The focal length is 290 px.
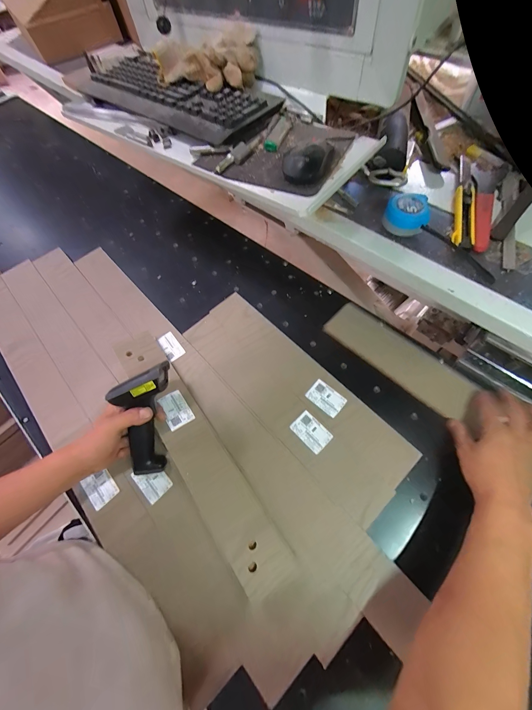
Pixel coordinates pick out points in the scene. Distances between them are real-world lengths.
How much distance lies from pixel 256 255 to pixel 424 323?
1.580 ft

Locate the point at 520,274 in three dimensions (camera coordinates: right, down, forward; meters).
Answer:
(0.381, -0.121, 0.420)

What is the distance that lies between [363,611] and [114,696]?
277 millimetres

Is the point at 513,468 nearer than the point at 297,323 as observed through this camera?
Yes

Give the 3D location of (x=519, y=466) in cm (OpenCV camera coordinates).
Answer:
(32.3, 14.2, 36.2)

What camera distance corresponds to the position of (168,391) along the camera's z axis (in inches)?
19.10

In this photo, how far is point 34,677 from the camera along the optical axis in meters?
0.210

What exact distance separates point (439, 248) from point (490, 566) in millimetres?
421

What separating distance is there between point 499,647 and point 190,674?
325 millimetres

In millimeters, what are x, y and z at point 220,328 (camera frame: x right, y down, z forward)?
(-87, -52, 561)

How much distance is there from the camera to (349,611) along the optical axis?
14.16 inches

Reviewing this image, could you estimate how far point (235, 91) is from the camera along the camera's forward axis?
48.4 centimetres

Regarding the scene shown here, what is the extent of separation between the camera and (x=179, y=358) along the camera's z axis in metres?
0.538

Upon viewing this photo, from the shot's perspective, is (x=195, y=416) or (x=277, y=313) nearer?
(x=195, y=416)

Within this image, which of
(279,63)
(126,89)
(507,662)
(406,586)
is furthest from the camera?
(126,89)

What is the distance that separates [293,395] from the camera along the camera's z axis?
50.0cm

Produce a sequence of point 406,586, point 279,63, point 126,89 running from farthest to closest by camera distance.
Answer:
point 126,89 > point 279,63 > point 406,586

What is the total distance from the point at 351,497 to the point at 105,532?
1.180ft

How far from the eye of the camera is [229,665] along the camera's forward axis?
1.127 feet

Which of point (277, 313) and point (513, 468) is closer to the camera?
point (513, 468)

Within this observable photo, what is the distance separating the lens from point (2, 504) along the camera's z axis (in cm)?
37.5

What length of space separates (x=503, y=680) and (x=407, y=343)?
1.347ft

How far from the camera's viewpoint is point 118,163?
0.877 m
